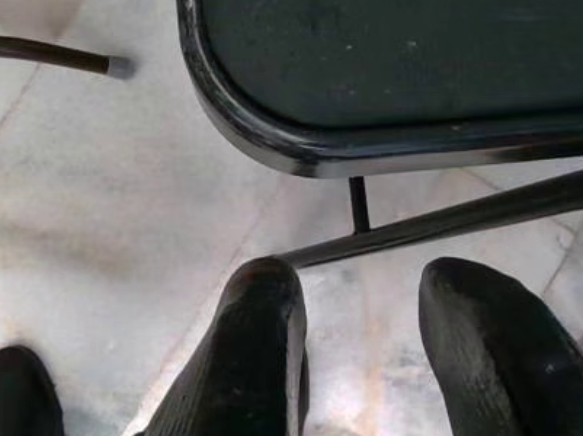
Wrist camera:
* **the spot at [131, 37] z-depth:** 68.1 cm
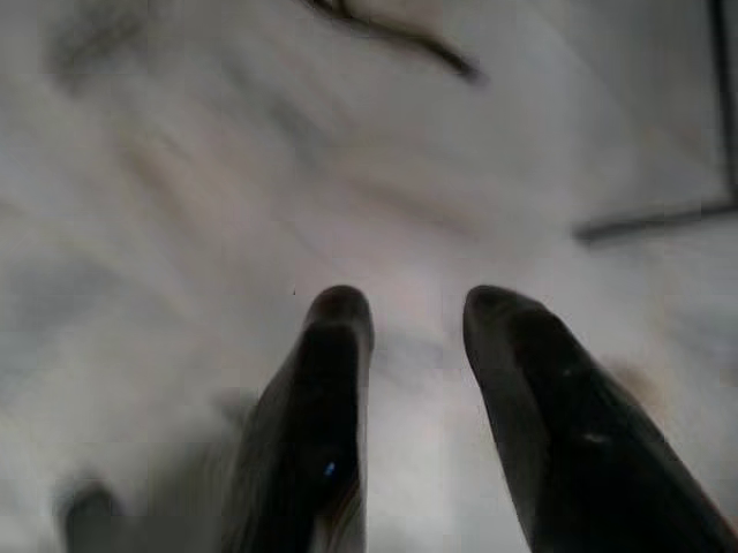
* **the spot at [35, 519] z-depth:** 61.2 cm
